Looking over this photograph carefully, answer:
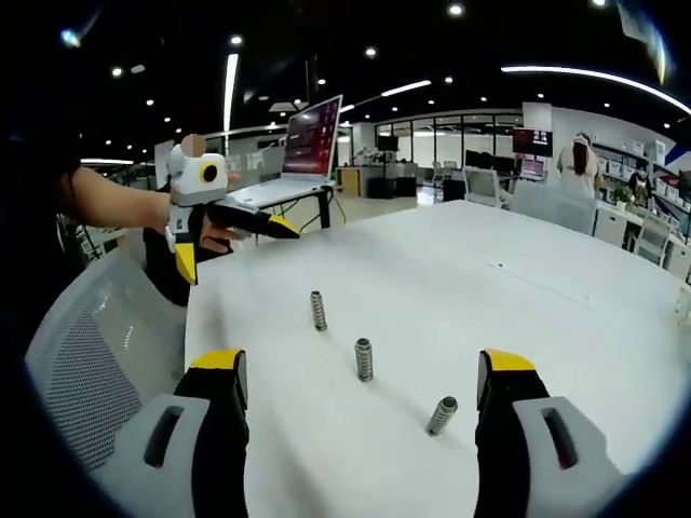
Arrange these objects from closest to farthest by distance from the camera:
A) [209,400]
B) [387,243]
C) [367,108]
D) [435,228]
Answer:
[209,400]
[387,243]
[435,228]
[367,108]

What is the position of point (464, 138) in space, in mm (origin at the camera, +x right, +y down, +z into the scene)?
(2833, -3009, 4928)

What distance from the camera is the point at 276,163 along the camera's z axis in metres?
5.196

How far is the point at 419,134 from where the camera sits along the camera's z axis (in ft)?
17.845

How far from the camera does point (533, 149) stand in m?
2.183

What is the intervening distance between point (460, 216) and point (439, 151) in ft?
18.395

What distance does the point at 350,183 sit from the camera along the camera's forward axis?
17.519ft

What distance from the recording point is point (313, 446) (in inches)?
5.78

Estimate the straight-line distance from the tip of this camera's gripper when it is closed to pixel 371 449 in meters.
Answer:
0.109

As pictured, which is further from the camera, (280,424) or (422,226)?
(422,226)

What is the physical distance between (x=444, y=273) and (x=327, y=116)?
0.493 metres

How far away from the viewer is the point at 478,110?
4414 millimetres

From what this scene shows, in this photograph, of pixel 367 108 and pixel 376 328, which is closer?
pixel 376 328

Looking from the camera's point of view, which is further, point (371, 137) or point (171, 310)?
point (371, 137)

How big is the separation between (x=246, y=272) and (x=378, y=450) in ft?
1.433

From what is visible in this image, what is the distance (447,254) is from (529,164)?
10.655ft

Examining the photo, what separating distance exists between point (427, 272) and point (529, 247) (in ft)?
1.189

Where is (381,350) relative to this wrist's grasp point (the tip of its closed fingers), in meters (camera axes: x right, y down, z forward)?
(0.028, 0.055, 0.135)

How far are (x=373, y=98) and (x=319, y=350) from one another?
5.707 metres

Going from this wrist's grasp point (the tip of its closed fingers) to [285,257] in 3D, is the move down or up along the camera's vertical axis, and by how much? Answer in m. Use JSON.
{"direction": "up", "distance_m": 0.055}

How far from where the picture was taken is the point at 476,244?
1.801 ft

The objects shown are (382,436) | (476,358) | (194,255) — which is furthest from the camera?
(476,358)

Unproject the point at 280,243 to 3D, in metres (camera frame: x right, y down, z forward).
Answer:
(-0.214, -0.032, 0.628)

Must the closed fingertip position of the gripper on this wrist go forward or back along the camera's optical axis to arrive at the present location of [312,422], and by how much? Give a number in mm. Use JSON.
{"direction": "forward", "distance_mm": 46}

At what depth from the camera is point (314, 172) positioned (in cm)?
60.0

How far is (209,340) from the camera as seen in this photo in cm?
26.9

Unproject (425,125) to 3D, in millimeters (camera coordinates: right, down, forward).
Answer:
(1890, -3466, 5276)
